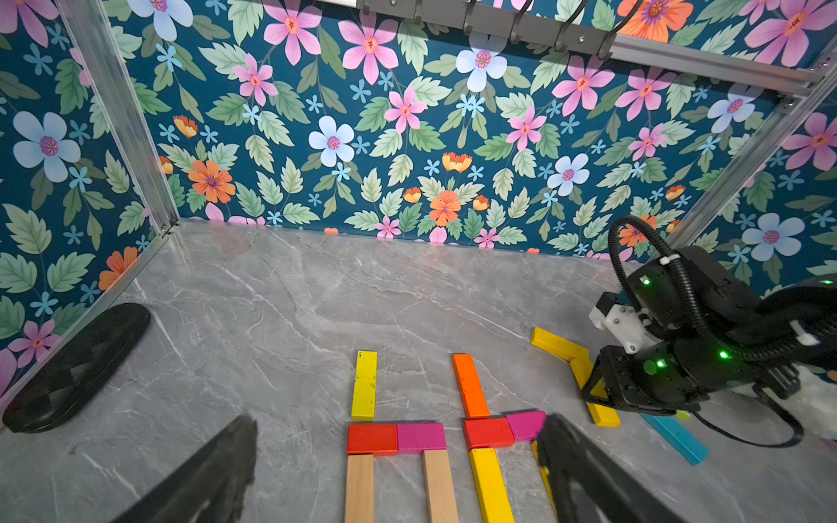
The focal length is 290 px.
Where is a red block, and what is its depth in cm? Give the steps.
Pixel: (373, 440)
Edges: (348, 440), (397, 440)
Size in pixels = 397 − 348 = 49 px
Actual size ≈ 5.9 cm
Depth = focal length × actual size / size in pixels = 290 × 5.9 / 49 = 34.9 cm
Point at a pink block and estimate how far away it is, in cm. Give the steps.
Pixel: (420, 436)
Edges: (398, 439), (444, 437)
Size in pixels = √((444 − 398)² + (439 − 437)²) = 46 px
Actual size ≈ 5.8 cm
Depth = focal length × actual size / size in pixels = 290 × 5.8 / 46 = 36.6 cm
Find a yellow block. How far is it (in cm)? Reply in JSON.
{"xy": [367, 358], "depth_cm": 42.7}
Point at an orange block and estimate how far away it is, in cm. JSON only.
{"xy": [475, 405], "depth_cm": 40.2}
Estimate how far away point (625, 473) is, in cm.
6.8
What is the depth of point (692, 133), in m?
0.564
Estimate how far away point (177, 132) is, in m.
0.537
